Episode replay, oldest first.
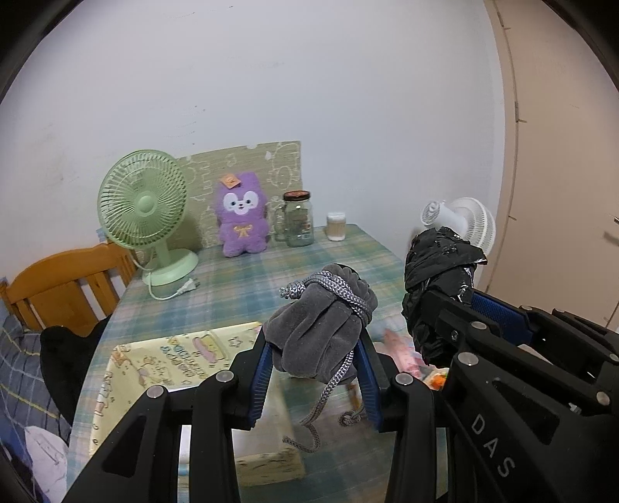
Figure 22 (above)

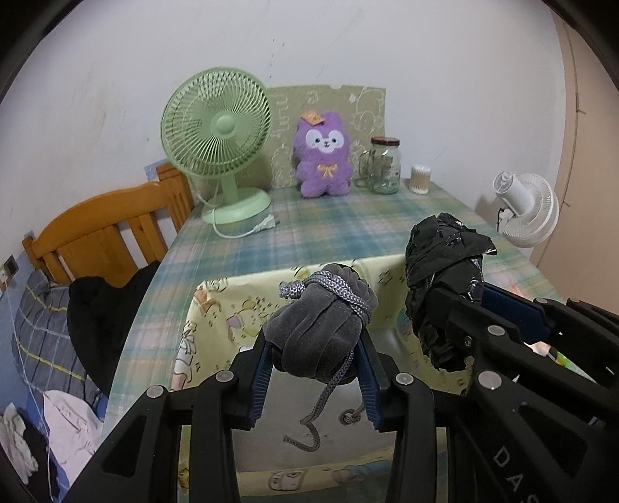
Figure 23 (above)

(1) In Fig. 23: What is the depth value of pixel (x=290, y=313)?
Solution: ~10.3 cm
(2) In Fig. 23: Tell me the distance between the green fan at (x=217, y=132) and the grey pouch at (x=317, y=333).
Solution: ~38.1 cm
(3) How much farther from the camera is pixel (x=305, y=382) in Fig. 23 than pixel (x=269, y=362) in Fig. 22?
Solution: 10.9 cm
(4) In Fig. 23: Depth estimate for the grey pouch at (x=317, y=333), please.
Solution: ~10.0 cm
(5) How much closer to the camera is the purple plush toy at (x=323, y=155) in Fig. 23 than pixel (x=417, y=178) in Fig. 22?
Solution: 28.3 cm
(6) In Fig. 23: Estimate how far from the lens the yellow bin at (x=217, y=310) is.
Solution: ~19.0 cm
